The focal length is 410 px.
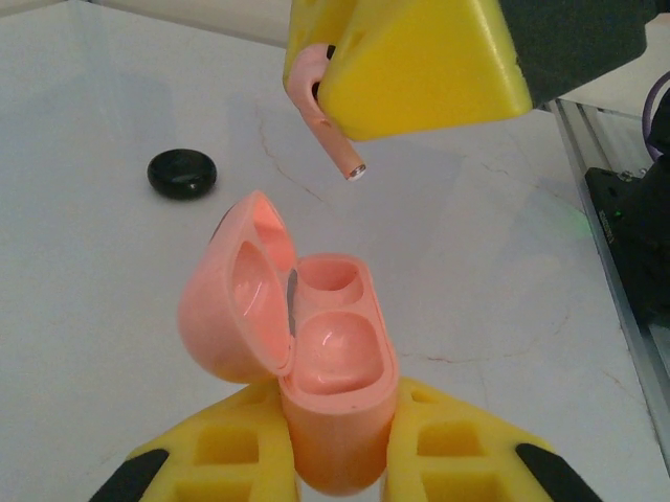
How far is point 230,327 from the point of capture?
6.0 cm

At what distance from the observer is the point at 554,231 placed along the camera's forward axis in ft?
1.105

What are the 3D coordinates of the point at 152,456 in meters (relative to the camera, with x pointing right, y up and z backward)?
(-0.028, -0.031, -0.062)

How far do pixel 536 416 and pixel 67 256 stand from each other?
28.3 cm

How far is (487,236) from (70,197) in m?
0.308

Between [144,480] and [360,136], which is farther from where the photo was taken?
[360,136]

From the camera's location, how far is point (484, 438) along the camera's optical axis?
64mm

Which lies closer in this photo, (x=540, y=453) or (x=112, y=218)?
(x=540, y=453)

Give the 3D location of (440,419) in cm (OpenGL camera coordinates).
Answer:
(1.8, -2.9, -7.0)

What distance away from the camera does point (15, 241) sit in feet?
0.826

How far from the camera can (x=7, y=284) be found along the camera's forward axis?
22.8cm

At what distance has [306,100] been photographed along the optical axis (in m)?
0.089

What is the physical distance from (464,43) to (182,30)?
1.999ft

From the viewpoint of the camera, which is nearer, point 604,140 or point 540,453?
point 540,453

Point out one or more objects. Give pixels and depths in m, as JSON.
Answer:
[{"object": "pink earbud", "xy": [333, 136], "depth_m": 0.094}]

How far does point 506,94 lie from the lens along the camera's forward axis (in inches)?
3.00

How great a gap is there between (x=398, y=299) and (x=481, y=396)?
0.241 feet

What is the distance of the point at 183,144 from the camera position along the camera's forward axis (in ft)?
1.166
